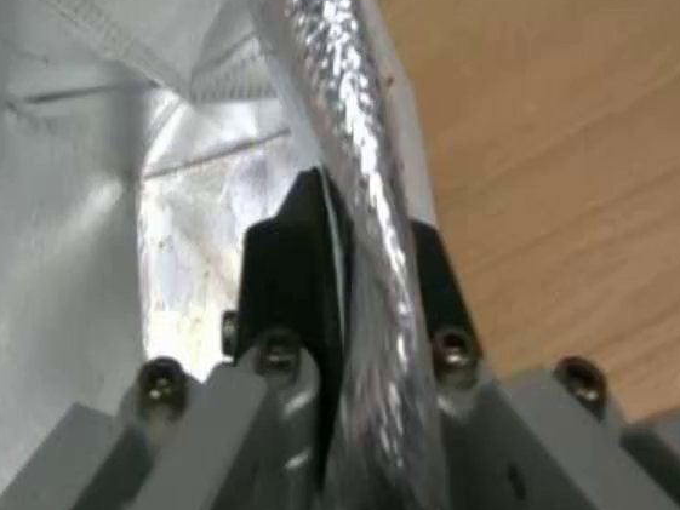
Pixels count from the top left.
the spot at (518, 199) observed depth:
39.4 centimeters.
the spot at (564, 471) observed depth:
7.7 centimeters.
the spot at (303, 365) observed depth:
10.0 centimeters.
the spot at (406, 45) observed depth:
51.0 centimeters.
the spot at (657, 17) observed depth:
40.1 centimeters.
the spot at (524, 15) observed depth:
46.0 centimeters.
